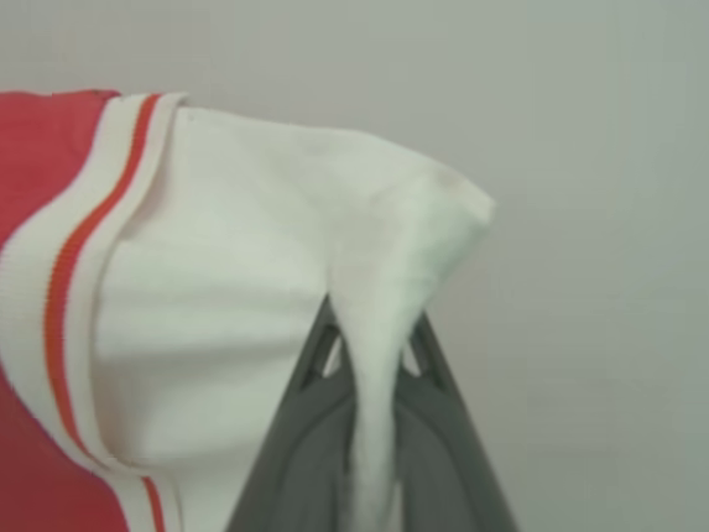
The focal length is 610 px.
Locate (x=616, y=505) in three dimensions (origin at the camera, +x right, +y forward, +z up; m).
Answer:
(0.166, 0.377, -0.151)

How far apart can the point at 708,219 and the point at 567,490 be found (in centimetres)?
19.4

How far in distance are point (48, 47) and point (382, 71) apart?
0.147 m

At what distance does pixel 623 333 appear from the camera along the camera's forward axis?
30.9 cm

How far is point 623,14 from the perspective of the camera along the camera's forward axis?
0.233m

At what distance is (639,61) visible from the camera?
0.791ft

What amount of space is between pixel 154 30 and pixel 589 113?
0.618ft

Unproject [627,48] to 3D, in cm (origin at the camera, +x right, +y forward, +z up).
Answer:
(11.0, 23.9, 8.8)

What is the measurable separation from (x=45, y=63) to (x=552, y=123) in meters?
0.225

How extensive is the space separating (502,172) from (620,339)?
115 mm

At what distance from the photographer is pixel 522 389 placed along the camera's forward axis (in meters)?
0.336

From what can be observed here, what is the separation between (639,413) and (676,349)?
4.8cm

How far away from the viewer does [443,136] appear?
0.874 ft

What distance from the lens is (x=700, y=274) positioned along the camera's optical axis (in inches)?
11.28

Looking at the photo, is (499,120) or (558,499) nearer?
(499,120)

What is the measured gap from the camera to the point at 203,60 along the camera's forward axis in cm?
26.1

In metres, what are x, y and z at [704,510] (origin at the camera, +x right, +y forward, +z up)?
(0.220, 0.372, -0.154)

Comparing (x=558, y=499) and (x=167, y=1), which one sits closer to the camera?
(x=167, y=1)

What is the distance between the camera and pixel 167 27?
0.838 feet

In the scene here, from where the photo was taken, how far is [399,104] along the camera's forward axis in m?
0.261
